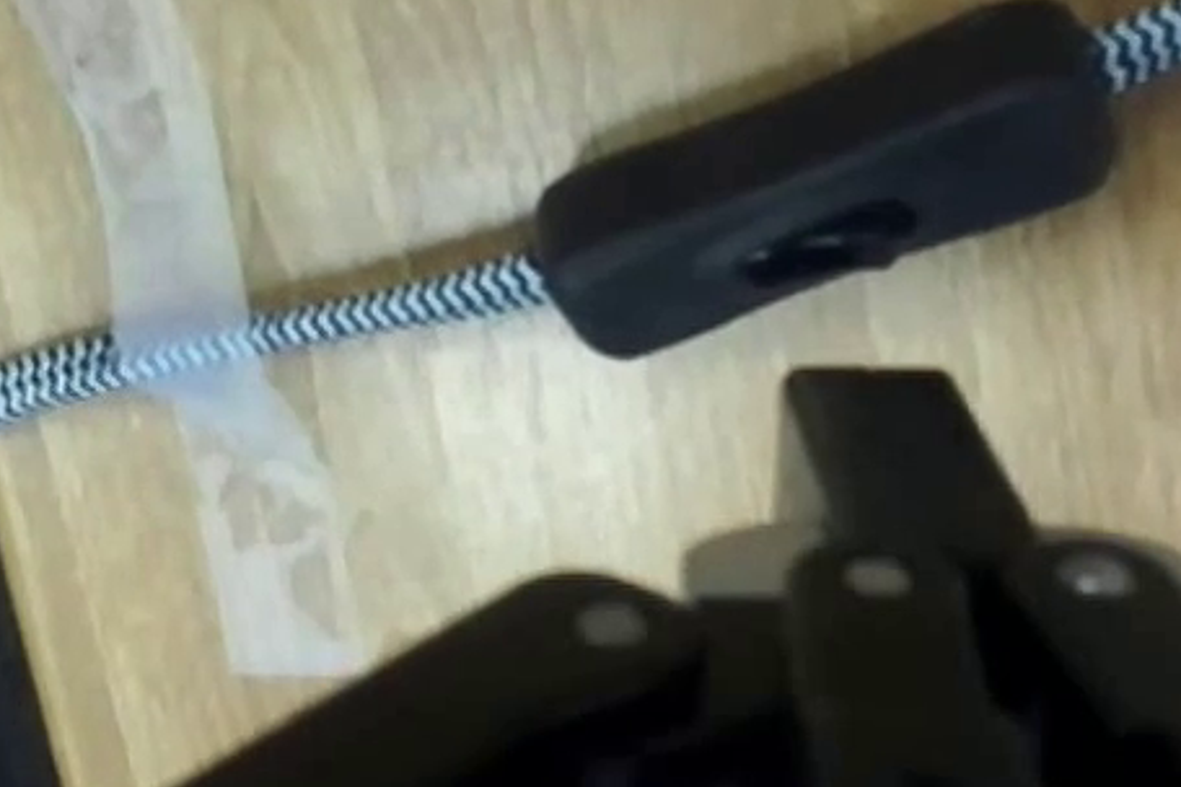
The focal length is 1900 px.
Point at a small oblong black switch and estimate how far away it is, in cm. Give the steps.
Pixel: (941, 138)
Opposite edges: (544, 276), (1101, 78)
Span in the image = sqrt((1101 - 544)**2 + (276 - 78)**2) = 591 px
Actual span ~ 5.8 cm
Depth = focal length * actual span / span in the image = 1900 * 5.8 / 591 = 18.6 cm
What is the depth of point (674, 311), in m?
0.192
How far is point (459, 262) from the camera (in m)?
0.220
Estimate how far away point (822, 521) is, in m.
0.145
